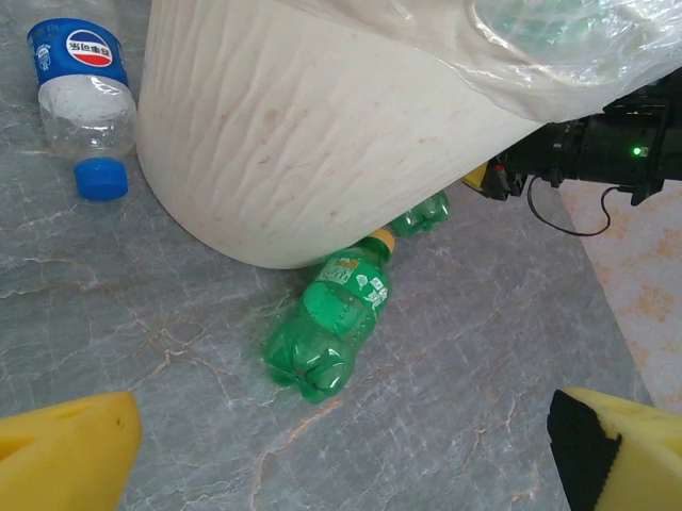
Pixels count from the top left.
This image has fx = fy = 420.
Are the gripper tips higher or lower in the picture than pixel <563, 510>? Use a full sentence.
In the picture, the gripper tips appear higher than pixel <563, 510>.
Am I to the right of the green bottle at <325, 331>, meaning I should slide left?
yes
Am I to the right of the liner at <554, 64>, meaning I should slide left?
no
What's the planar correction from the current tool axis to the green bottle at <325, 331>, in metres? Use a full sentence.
Aligning the claw with the green bottle at <325, 331> in the gripper's frame takes 0.01 m to the left and 0.10 m down.
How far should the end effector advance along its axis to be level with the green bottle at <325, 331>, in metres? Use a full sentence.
The approach depth from the fingertips to the green bottle at <325, 331> is about 0.16 m.
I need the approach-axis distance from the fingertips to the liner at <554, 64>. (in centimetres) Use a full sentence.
The forward offset of the liner at <554, 64> from the gripper's fingertips along the tool axis is 10 cm.
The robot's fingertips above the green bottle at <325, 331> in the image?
No.
